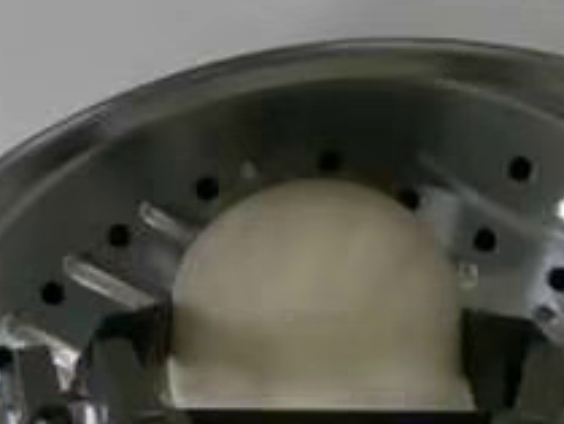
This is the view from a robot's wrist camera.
the point at <4, 163> distance to camera: 174 millimetres
the point at <230, 36> distance to camera: 391 millimetres
the point at <149, 28> distance to camera: 389 millimetres
the point at <190, 76> distance to camera: 176 millimetres
the point at <101, 41> distance to camera: 389 millimetres
